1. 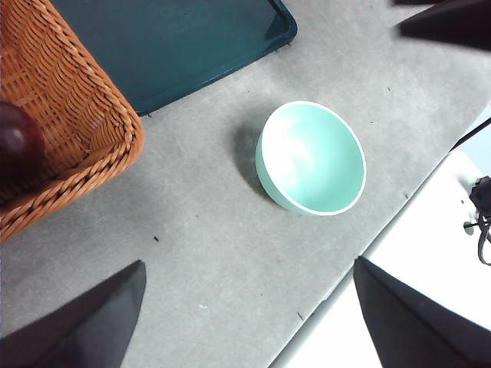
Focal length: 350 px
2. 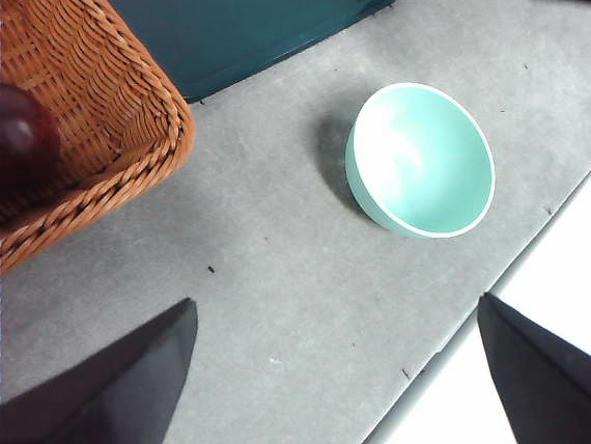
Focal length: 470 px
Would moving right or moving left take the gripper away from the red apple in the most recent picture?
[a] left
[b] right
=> [b]
